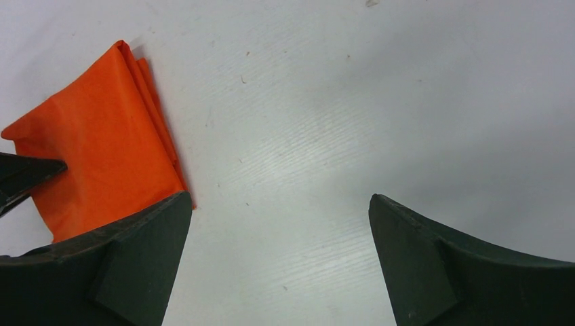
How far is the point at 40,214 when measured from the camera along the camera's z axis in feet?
1.270

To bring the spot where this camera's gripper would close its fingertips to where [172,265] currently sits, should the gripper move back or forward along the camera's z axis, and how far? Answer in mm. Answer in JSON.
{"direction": "back", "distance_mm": 25}

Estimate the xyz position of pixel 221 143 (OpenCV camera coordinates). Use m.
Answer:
(-0.070, -0.021, 0.322)

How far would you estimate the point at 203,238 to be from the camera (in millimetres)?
332

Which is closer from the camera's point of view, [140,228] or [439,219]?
[140,228]

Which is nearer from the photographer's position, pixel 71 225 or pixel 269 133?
pixel 269 133

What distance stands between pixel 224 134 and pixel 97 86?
180 mm

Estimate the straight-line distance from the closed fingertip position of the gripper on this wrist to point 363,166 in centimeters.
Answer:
14.7

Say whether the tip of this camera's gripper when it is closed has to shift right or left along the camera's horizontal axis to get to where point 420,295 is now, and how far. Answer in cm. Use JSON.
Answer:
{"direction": "right", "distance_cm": 4.7}

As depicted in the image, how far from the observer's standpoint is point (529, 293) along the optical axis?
0.053 m

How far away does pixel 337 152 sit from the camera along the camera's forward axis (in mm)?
283

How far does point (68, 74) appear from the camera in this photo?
1.291ft

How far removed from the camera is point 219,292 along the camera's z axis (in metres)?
0.326

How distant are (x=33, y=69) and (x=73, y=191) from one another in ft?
0.639

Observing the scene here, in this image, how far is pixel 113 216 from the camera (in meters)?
0.360

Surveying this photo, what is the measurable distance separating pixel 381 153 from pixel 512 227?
0.119 m

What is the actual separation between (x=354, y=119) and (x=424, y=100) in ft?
0.205

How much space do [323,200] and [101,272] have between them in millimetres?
228

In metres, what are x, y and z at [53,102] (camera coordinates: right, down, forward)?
(-0.304, -0.079, 0.381)

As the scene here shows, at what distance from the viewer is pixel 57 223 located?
15.06 inches

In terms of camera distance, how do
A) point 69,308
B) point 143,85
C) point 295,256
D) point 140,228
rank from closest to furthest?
point 69,308
point 140,228
point 295,256
point 143,85

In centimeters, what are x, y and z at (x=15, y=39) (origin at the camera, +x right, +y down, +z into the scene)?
(-39.4, -18.0, 42.6)

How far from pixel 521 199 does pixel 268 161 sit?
222 mm

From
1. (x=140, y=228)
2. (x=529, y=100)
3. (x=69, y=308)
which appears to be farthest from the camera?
(x=529, y=100)

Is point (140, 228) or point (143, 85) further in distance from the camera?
point (143, 85)

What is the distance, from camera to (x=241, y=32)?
0.312 metres

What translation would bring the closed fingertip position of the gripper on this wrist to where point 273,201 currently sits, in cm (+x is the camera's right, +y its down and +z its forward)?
(-0.9, 2.2, 15.5)
